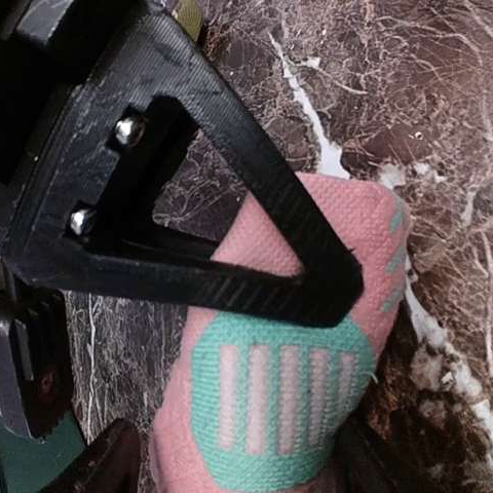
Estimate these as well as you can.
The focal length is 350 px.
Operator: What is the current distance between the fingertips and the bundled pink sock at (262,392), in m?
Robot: 0.027 meters
